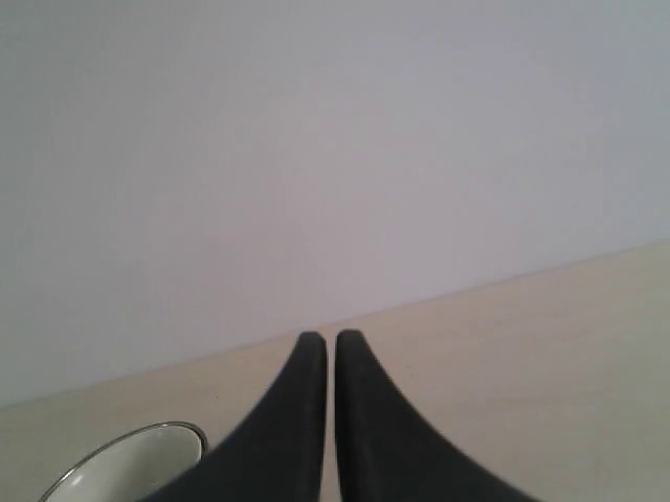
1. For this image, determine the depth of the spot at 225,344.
About 74.2 cm.
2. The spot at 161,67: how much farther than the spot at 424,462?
About 52.9 cm.
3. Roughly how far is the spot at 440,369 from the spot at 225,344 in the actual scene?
About 33.1 cm.
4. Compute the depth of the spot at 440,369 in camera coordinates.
About 54.7 cm.
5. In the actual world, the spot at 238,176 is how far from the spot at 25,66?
About 26.8 cm.
